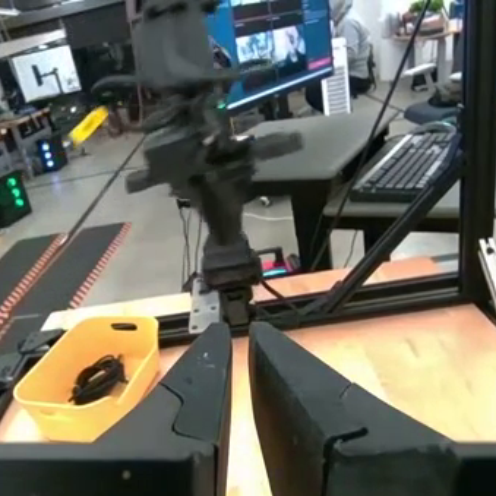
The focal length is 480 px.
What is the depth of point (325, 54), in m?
1.399
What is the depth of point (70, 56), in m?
5.421
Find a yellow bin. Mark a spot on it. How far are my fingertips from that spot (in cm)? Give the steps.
Where the fingertips would meet: pixel (237, 350), depth ≈ 11.0 cm
Yellow bin: pixel (104, 335), depth ≈ 74.5 cm
Ahead = object depth - fingertip depth = 74.5 - 11.0 = 63.5 cm
Right of the fingertips ≈ -15.0 cm
Down from the fingertips ≈ 8.8 cm
Straight-line distance = √(ahead² + right² + down²) = √(63.5² + (-15.0)² + 8.8²) = 65.8 cm
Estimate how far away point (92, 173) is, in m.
5.743
